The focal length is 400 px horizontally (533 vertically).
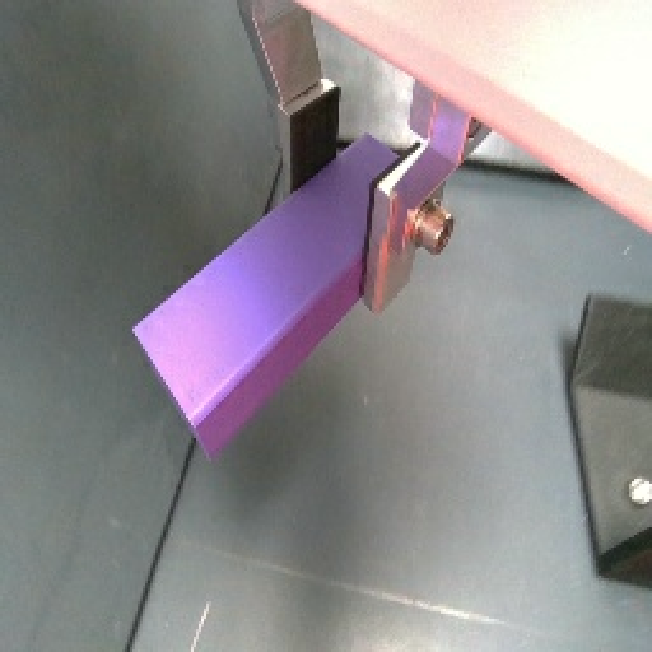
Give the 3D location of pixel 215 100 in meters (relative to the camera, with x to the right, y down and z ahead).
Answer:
(-0.070, -0.117, 0.270)

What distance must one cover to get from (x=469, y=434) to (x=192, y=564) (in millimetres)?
154

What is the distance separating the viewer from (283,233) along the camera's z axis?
0.496 feet

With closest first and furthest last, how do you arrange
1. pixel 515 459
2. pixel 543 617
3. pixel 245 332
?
pixel 245 332 < pixel 543 617 < pixel 515 459

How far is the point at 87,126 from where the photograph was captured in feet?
0.648

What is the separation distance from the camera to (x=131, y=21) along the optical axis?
0.229 m

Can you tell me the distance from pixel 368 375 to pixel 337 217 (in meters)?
0.101

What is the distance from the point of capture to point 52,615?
15.2 cm

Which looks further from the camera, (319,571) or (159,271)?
(159,271)

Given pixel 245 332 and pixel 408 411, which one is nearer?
pixel 245 332

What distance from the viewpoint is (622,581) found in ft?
0.605

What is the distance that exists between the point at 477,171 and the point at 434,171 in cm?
22.9

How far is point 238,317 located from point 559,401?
0.648 ft

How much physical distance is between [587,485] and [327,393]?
141mm

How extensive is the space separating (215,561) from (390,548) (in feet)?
0.280

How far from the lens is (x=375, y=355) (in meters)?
0.245

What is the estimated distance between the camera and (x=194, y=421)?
118 millimetres

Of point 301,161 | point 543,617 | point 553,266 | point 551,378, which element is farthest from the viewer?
point 553,266

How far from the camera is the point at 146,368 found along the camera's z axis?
19.9cm

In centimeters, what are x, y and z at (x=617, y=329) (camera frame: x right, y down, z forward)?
(16.7, 0.0, 22.0)

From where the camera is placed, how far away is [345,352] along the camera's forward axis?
0.806 ft

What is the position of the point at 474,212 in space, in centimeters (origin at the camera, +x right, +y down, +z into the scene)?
(12.0, -6.7, 30.4)
